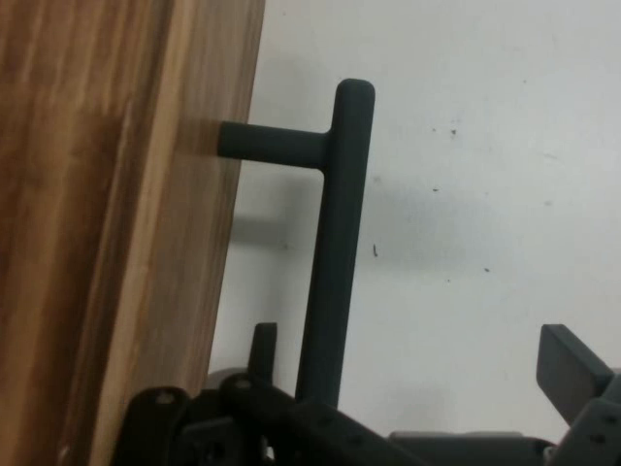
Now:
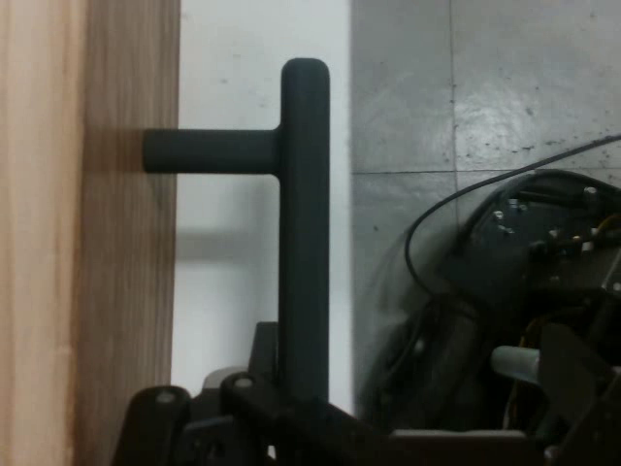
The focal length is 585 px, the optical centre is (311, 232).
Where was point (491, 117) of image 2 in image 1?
out of view
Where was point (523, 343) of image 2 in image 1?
out of view
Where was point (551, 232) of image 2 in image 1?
out of view
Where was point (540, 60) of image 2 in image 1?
out of view
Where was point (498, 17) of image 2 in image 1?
out of view
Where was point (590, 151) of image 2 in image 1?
out of view
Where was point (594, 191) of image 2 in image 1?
out of view
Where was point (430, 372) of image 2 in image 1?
out of view
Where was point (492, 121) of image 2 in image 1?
out of view
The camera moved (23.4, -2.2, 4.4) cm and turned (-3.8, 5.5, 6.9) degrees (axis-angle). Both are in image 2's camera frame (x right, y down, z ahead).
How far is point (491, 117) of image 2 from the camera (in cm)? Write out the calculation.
Same point in image 1: out of view, so can't triangulate
Depth by eye ≈ 80.3 cm
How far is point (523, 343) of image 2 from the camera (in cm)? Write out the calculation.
Same point in image 1: out of view, so can't triangulate
Depth by eye ≈ 62.7 cm
